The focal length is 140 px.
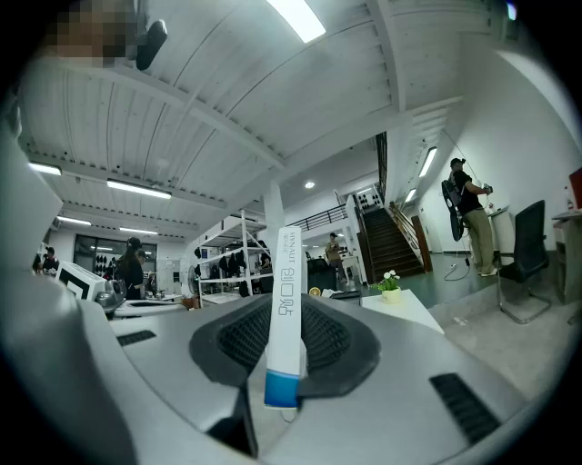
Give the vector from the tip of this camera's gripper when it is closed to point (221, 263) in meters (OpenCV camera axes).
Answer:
(-1.079, 0.496, 1.936)

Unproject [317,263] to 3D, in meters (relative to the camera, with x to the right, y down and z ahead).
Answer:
(0.380, 0.456, 1.779)

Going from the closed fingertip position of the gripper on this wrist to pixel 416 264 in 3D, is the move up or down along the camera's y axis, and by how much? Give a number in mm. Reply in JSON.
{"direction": "down", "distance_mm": 797}

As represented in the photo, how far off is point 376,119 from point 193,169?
305.6cm

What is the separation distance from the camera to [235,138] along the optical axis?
59.95 inches

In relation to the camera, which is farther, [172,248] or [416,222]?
[172,248]

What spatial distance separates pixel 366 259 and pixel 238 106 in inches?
147.96

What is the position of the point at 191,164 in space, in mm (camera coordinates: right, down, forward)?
(-1677, -1114, 1941)

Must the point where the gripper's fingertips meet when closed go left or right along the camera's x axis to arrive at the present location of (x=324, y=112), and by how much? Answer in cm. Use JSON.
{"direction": "right", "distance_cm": 47.9}

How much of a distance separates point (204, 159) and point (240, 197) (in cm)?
119.9

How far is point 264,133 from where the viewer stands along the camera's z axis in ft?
5.64

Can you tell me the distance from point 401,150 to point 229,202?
413.0 cm

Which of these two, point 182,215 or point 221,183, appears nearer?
point 221,183

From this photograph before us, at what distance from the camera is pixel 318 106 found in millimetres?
1414

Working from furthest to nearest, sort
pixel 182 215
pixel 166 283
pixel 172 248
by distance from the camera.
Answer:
pixel 172 248 → pixel 166 283 → pixel 182 215

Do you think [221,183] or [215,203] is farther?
[215,203]

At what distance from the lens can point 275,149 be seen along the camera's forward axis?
205.4 centimetres

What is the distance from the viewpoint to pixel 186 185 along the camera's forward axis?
2.39 meters

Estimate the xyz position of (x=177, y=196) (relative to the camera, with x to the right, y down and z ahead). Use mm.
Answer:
(-2370, -704, 2419)

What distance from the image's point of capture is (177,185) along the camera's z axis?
230.4 centimetres

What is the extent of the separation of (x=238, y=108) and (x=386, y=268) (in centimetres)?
432.9

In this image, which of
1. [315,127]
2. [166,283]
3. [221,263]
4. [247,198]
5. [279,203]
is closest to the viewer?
[315,127]

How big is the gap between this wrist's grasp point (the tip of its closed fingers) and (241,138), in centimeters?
199.8

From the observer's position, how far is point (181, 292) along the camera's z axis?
4.35 metres

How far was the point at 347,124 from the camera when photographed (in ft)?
5.55

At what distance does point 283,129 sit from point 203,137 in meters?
1.15

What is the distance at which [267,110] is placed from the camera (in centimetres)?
139.1
